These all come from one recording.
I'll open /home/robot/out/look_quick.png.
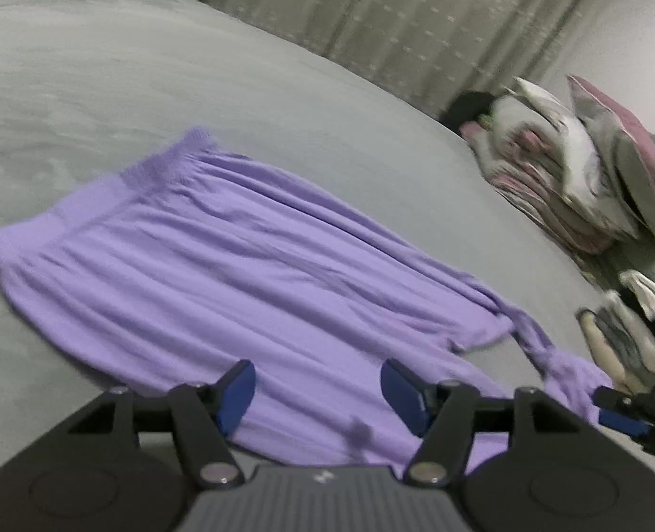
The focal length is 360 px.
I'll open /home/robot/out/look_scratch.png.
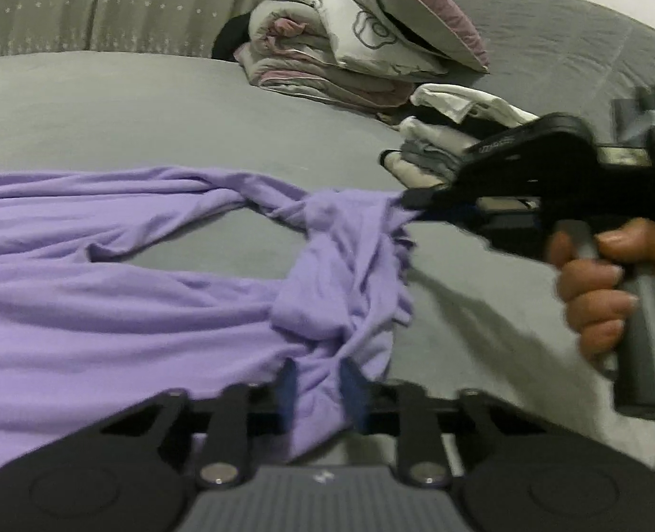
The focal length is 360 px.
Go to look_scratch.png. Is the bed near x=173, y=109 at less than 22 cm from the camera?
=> Nope
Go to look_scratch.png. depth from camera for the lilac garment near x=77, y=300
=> Around 14.3 cm
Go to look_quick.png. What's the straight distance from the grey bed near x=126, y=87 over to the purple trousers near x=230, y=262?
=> Around 29.7 cm
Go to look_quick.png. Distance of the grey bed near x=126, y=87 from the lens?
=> Around 32.3 cm
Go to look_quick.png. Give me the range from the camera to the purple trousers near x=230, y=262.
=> Around 20.1 cm
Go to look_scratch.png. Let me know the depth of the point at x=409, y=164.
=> Around 49.8 cm
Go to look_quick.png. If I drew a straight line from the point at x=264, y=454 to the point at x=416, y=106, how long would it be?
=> Around 253.0 cm
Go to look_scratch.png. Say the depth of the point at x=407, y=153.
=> Around 50.3 cm
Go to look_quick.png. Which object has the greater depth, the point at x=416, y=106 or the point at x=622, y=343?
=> The point at x=416, y=106
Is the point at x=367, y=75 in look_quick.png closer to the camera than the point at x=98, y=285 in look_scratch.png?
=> Nope
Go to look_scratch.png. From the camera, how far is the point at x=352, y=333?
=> Around 17.4 cm
